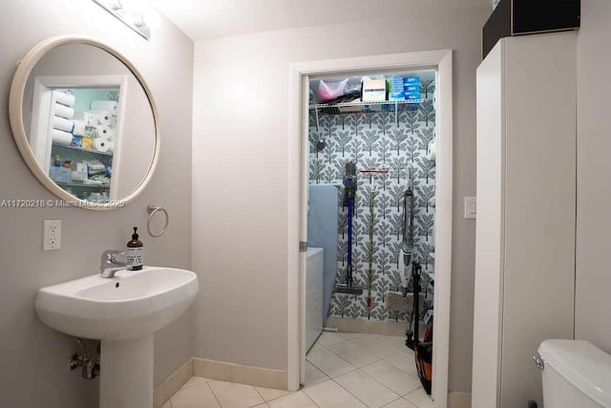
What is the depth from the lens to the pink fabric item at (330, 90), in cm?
270.5
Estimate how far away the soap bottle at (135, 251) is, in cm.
145.1
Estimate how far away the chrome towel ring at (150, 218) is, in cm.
174.2
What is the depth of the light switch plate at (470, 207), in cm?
174.8
